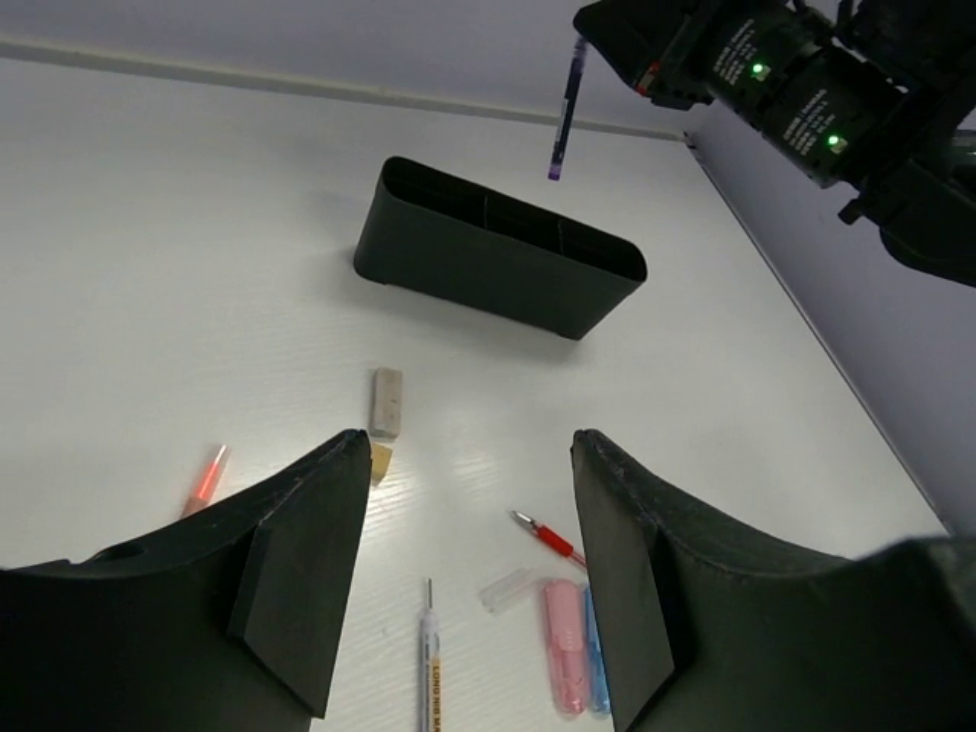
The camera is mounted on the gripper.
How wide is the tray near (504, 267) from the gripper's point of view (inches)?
4

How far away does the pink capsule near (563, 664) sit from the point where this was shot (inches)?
16

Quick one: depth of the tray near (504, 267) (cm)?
49

